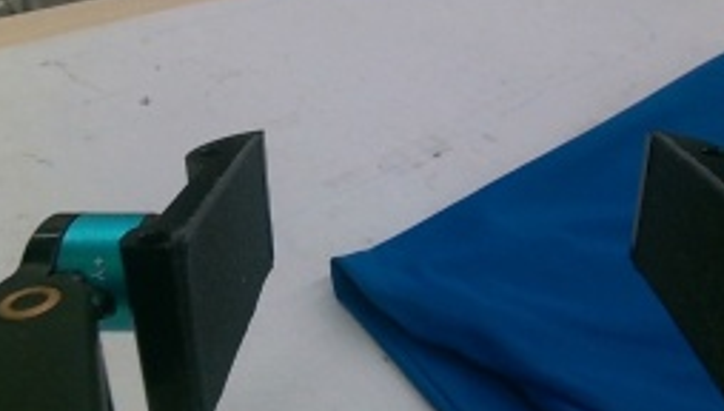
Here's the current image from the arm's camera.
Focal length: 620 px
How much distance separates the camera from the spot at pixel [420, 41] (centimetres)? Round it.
I'd say 38 centimetres.
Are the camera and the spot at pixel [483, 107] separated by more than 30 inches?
nope
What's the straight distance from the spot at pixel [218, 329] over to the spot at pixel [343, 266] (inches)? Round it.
Around 6 inches, point to point.
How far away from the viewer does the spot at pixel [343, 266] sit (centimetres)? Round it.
23 centimetres from the camera.
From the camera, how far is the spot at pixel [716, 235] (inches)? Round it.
About 3 inches from the camera.
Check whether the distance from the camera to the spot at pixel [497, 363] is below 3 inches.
nope
